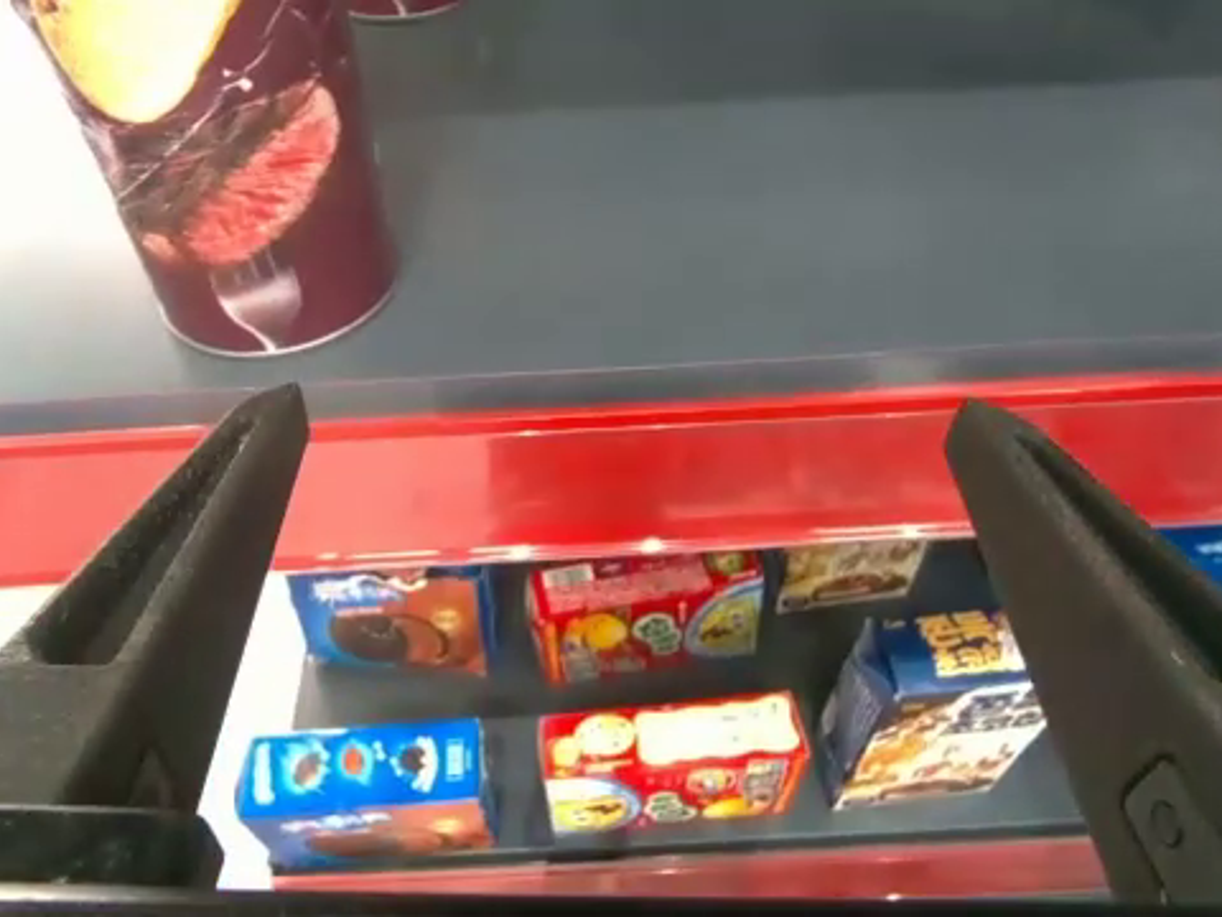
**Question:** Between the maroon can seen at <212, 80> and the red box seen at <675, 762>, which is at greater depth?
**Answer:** The red box is the farther one.

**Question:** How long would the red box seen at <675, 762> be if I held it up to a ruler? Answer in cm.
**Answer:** It's about 16 centimeters long.

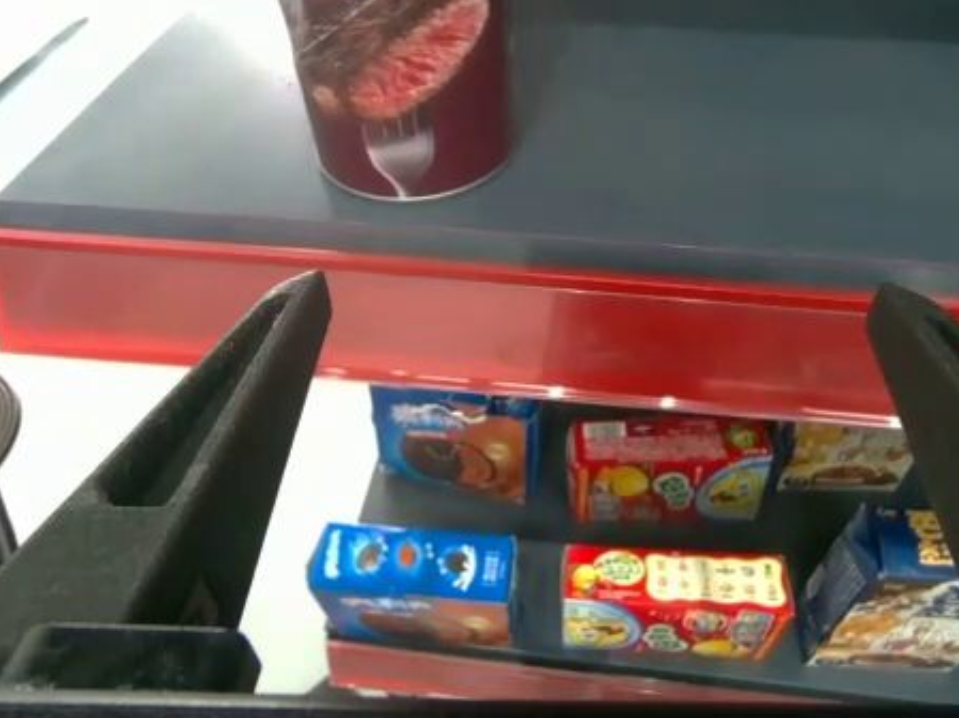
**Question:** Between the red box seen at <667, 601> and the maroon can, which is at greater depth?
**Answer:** The red box is the farther one.

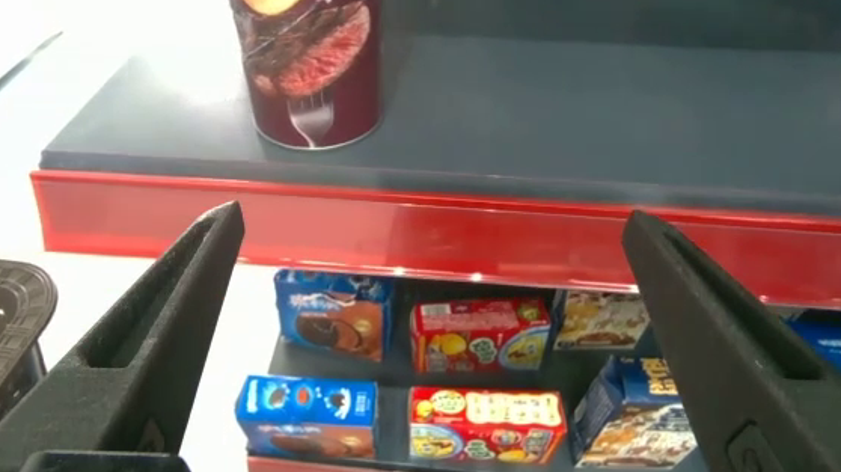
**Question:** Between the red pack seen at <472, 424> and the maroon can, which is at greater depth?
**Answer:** The red pack is the farther one.

